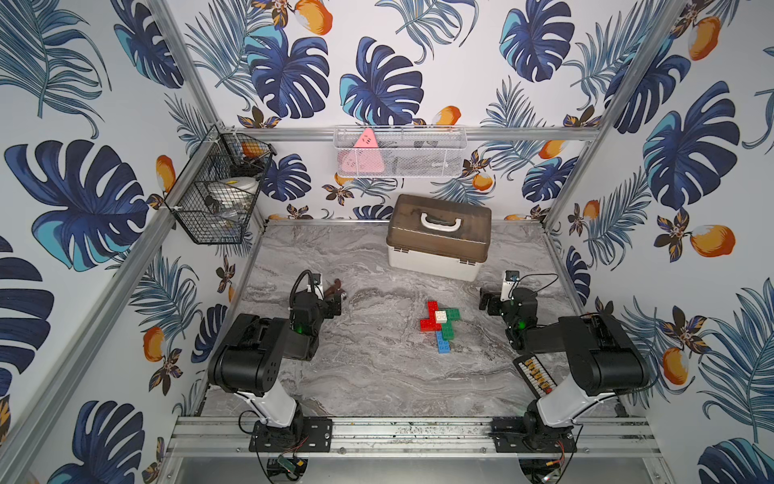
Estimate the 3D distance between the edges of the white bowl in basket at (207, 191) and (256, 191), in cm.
12.3
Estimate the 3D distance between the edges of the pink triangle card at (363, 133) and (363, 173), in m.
0.118
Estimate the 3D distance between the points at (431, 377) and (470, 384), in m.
0.109
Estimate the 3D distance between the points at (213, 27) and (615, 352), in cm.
111.5
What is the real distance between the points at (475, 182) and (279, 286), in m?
0.808
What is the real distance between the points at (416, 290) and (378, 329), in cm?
19.3
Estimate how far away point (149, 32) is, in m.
0.697
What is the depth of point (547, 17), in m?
0.732
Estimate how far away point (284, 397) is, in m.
0.626
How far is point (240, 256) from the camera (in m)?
1.133
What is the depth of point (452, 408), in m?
0.805
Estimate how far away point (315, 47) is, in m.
0.777
